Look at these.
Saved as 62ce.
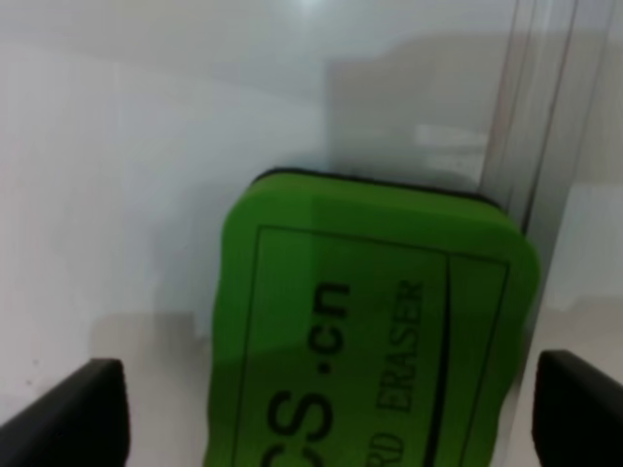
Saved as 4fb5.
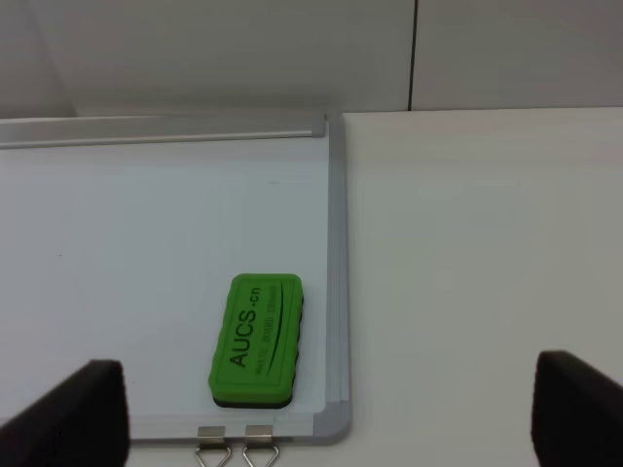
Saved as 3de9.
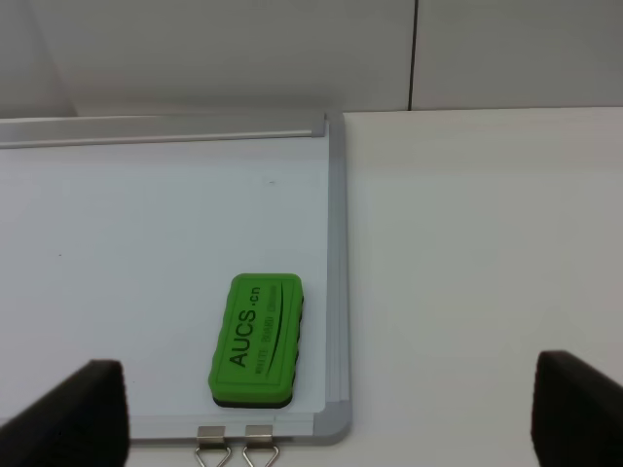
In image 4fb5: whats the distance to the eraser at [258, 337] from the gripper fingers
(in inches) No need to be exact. 12
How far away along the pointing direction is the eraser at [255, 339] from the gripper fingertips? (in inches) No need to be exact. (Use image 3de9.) 10
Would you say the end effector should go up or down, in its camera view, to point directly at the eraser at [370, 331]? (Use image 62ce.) up
